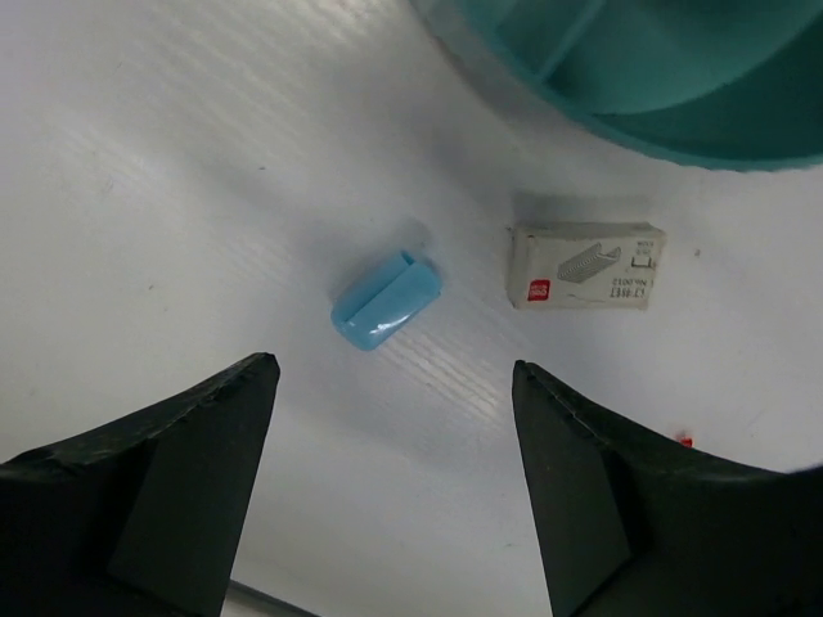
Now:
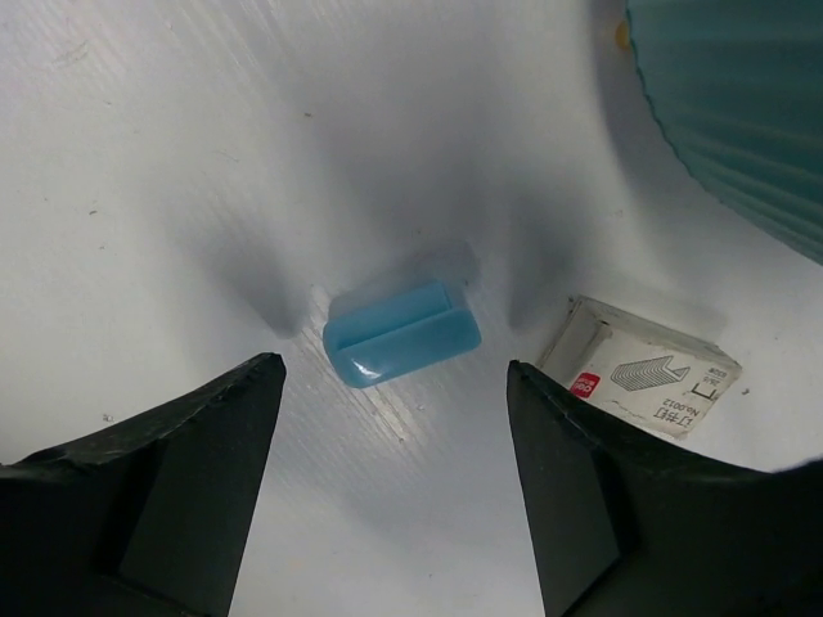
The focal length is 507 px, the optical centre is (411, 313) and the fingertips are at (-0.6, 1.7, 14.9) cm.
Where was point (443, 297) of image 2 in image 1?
[403, 260]
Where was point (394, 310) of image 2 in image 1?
[375, 279]
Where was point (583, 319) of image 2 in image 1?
[521, 240]
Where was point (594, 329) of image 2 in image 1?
[526, 244]
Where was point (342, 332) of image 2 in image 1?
[343, 308]
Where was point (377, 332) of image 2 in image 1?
[367, 299]
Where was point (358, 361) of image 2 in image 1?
[361, 327]
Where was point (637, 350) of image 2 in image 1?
[568, 248]
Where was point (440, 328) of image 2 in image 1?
[411, 283]
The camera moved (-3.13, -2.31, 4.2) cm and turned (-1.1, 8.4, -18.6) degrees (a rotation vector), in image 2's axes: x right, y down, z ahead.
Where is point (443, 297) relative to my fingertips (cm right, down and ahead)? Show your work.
Match in image 1: (403, 260)
Lens distortion: small
With the camera's turn undone = (403, 260) rotated by (1.1, -8.4, 18.6) degrees = (348, 238)
Shift in x = 348 - 443 = -95 px
Pixels from centre = 348 - 411 = -63 px
Depth = (focal length * move right - pixels from centre * move ahead) / shift = (507 * (-3.13) - (-63) * 4.2) / (-95) = (-1586.91 - (-264.6)) / (-95) = -1322.31 / (-95) = 13.9 cm
Right of the camera = (x - centre x) * depth / focal length = (443 - 411) * 13.9 / 507 = 0.9 cm
Down from the camera = (y - centre y) * depth / focal length = (297 - 313) * 13.9 / 507 = -0.4 cm
Offset = (right, down, depth) - fingertips = (0.9, -0.4, 13.9) - (-0.6, 1.7, 14.9) = (1.5, -2.1, -1.0) cm
Between the fingers? no
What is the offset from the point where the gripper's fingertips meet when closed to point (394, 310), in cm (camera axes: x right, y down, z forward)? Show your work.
Match in image 1: (375, 279)
Lens distortion: small
With the camera's turn undone = (375, 279) rotated by (1.1, -8.4, 18.6) degrees = (315, 247)
Shift in x = 315 - 394 = -79 px
Pixels from centre = 315 - 411 = -96 px
Depth = (focal length * move right - pixels from centre * move ahead) / shift = (507 * (-3.13) - (-96) * 4.2) / (-79) = (-1586.91 - (-403.2)) / (-79) = -1183.71 / (-79) = 15.0 cm
Right of the camera = (x - centre x) * depth / focal length = (394 - 411) * 15.0 / 507 = -0.5 cm
Down from the camera = (y - centre y) * depth / focal length = (310 - 313) * 15.0 / 507 = -0.1 cm
Offset = (right, down, depth) - fingertips = (-0.5, -0.1, 15.0) - (-0.6, 1.7, 14.9) = (0.1, -1.8, 0.1) cm
Between the fingers? maybe
